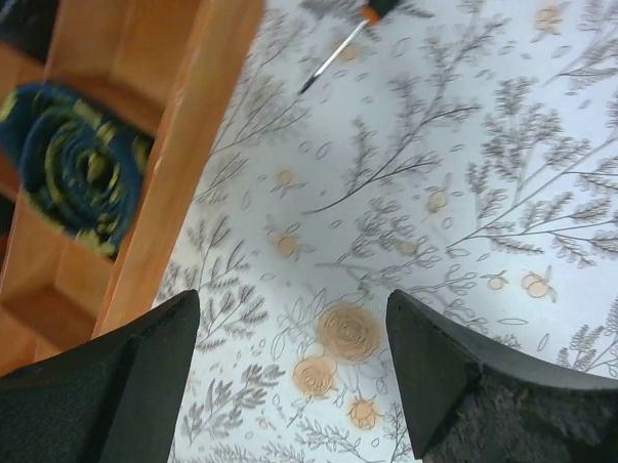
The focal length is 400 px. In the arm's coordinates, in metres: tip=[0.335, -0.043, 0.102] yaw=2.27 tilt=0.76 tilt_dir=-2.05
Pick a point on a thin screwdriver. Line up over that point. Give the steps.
Thin screwdriver: at (343, 43)
Where the gripper would land: (349, 253)
Offset right in the picture ≈ -0.004 m
Offset up in the picture ≈ 0.117 m
Picture right, in the arm's axes = (cos(yaw), sin(yaw)) = (cos(2.27), sin(2.27)) = (-0.644, 0.765)
Picture up, in the arm's axes = (-sin(yaw), cos(yaw)) = (-0.765, -0.644)
Move = offset right · picture right + offset up · picture up = -0.004 · (-0.644, 0.765) + 0.117 · (-0.765, -0.644) = (-0.087, -0.078) m
Goal = tip + move = (0.335, -0.043) + (-0.087, -0.078) = (0.248, -0.121) m
Distance to move = √((-0.087)² + (-0.078)²) = 0.117 m
Already lined up (within 0.02 m)? 0.117 ≥ 0.02, so no
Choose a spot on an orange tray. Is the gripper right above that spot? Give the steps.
Orange tray: at (182, 154)
Where the gripper would land: (349, 253)
Offset right in the picture ≈ -0.092 m
Offset up in the picture ≈ 0.059 m
Picture right, in the arm's axes = (cos(yaw), sin(yaw)) = (cos(2.27), sin(2.27)) = (-0.644, 0.765)
Picture up, in the arm's axes = (-sin(yaw), cos(yaw)) = (-0.765, -0.644)
Move = offset right · picture right + offset up · picture up = -0.092 · (-0.644, 0.765) + 0.059 · (-0.765, -0.644) = (0.014, -0.108) m
Goal = tip + move = (0.335, -0.043) + (0.014, -0.108) = (0.349, -0.151) m
Distance to move = √(0.014² + (-0.108)²) = 0.109 m
Lined up (within 0.02 m)? 0.109 ≥ 0.02, so no
